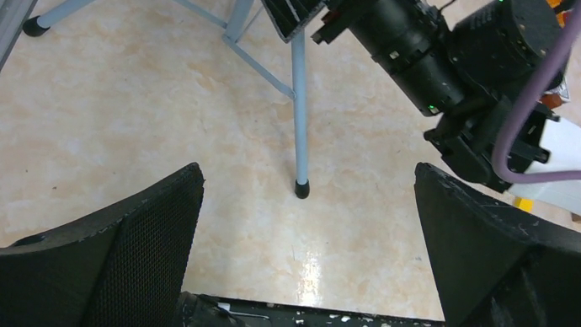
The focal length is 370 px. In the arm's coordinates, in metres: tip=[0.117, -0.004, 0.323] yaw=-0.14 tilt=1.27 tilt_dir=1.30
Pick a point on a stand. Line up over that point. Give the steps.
Stand: pixel (39, 24)
Spot straight below the gripper: (203, 234)
Offset right in the image ≈ -0.208 m
Offset up in the image ≈ 0.215 m
Image right, in the arm's axes = (cos(yaw), sin(yaw)) = (cos(-0.14), sin(-0.14)) = (0.990, -0.140)
Image up, in the arm's axes = (-sin(yaw), cos(yaw)) = (0.140, 0.990)
Move = offset right * image right + offset up * image up = -0.208 * (0.990, -0.140) + 0.215 * (0.140, 0.990) = (-0.176, 0.242) m
Target = tip + move = (0.117, -0.004) + (-0.176, 0.242) = (-0.059, 0.238) m
Distance to move = sqrt((-0.176)^2 + 0.242^2) = 0.299 m
Lined up before the move (within 0.02 m)? 0.299 >= 0.02, so no
